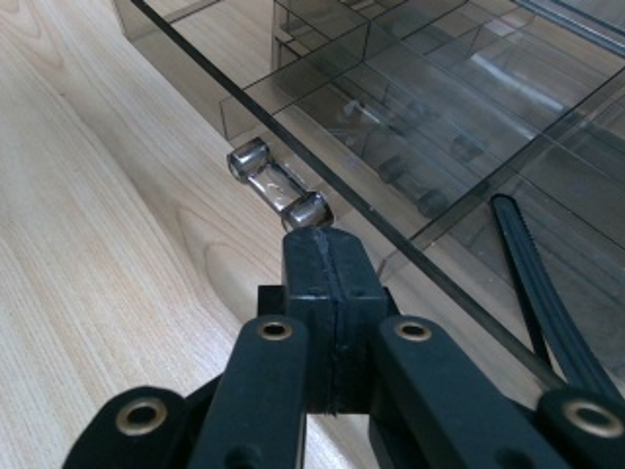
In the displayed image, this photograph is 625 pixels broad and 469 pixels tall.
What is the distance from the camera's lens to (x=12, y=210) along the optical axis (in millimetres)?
200

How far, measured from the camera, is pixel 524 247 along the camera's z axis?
4.95 inches

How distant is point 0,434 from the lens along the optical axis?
14.7cm

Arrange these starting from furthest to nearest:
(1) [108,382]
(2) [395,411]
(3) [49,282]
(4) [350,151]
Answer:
(4) [350,151] > (3) [49,282] > (1) [108,382] > (2) [395,411]

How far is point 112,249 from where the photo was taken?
19.3 centimetres

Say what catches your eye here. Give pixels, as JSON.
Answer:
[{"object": "small clear latch", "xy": [278, 184]}]

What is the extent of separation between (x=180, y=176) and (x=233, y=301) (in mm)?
78

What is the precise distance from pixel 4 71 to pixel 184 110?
12.4cm

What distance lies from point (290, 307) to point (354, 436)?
0.104 m

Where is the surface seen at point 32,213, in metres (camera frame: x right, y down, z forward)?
(-0.139, -0.010, 0.199)

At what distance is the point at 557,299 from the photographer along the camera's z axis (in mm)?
117

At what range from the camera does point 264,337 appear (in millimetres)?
70

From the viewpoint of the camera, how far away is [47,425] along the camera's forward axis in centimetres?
15.1

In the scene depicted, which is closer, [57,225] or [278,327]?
[278,327]

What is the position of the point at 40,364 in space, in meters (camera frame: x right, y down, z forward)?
(-0.109, 0.052, 0.162)

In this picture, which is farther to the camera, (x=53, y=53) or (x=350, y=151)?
(x=53, y=53)

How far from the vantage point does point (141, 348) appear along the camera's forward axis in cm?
16.9

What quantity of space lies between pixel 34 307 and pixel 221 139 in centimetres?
12.6
